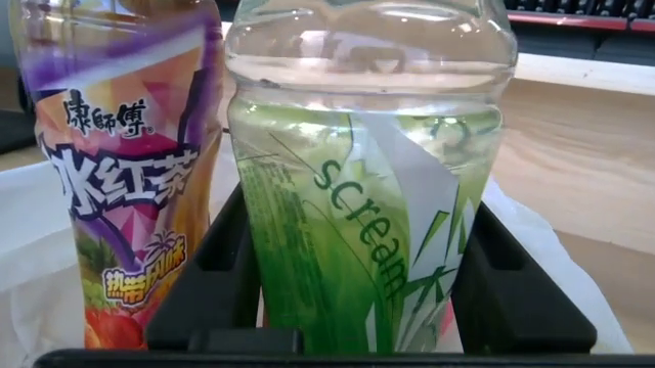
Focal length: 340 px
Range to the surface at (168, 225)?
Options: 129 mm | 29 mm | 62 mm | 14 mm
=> 129 mm
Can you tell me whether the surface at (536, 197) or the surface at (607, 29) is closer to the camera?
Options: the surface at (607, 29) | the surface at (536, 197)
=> the surface at (536, 197)
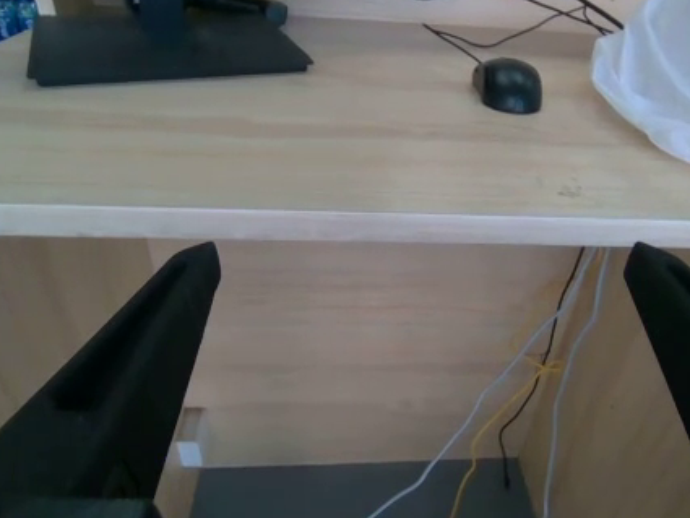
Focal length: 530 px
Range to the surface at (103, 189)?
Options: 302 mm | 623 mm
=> 302 mm
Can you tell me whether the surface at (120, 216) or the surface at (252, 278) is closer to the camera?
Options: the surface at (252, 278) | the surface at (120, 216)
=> the surface at (120, 216)
